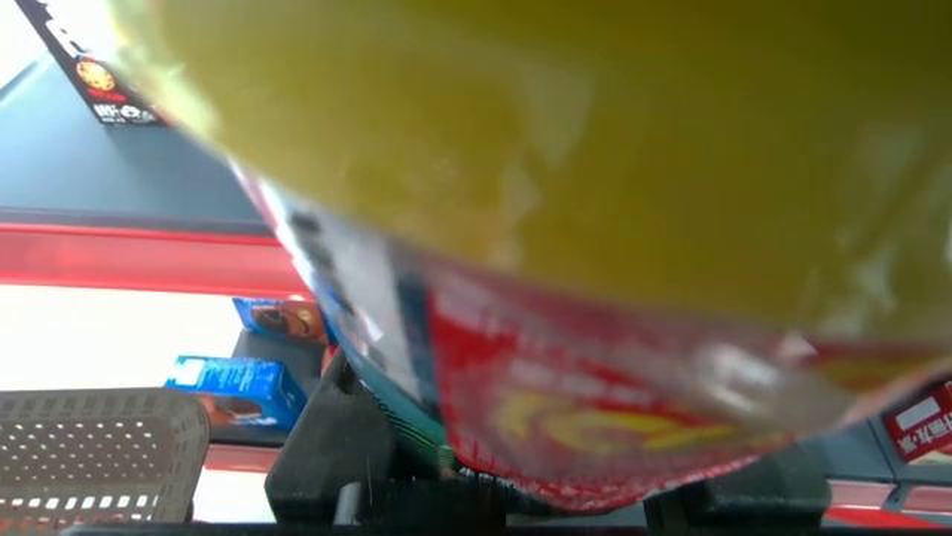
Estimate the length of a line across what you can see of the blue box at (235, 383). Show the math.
True size: about 7.3 cm
Edges: (233, 423), (237, 357)
Size in the image = sqrt((237 - 233)^2 + (423 - 357)^2) = 66 px
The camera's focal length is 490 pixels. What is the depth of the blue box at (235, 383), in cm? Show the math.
Depth = focal length * true size / size in the image = 490 * 7.3 / 66 = 54.2 cm
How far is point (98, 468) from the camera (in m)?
0.278
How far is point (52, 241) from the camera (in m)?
0.272
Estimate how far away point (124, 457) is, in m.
0.272
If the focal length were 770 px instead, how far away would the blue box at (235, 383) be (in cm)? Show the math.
Depth = focal length * true size / size in the image = 770 * 7.3 / 66 = 85.2 cm
